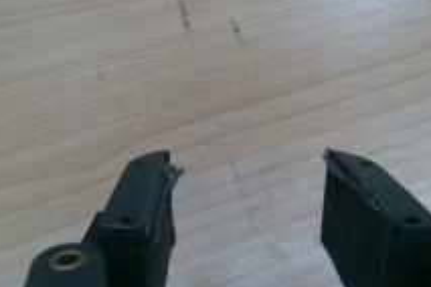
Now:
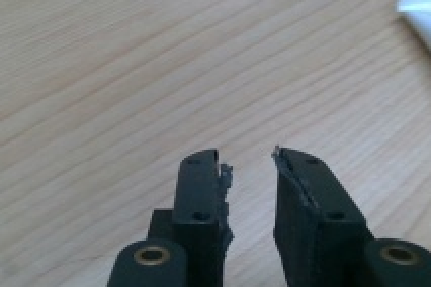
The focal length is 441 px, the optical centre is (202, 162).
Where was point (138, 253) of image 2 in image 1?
on the gripper
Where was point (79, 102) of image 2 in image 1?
[390, 86]
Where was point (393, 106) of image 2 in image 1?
out of view
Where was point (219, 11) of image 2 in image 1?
out of view
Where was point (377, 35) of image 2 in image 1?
out of view
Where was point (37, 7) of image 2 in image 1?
out of view
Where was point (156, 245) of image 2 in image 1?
on the gripper
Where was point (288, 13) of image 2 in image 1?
out of view
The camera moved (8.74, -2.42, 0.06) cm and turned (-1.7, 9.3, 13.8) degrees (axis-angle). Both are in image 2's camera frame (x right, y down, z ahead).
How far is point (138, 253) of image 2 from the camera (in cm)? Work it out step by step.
Match in image 1: it moves with the camera, so can't triangulate
Depth by eye ~ 7.2 cm
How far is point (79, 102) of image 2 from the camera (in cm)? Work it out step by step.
Match in image 1: (390, 86)
Lens distortion: small
Corrected for the turn = (390, 86) rotated by (1.7, -9.3, -13.8) degrees = (288, 44)
Parallax in x = 288 - 79 = 209 px
Pixels from centre = 288 - 202 = 86 px
Depth = (focal length * move right - pixels from centre * move ahead) / parallax = (441 * 8.74 - 86 * 0.06) / 209 = (3854.34 - 5.16) / 209 = 3849.18 / 209 = 18.4 cm
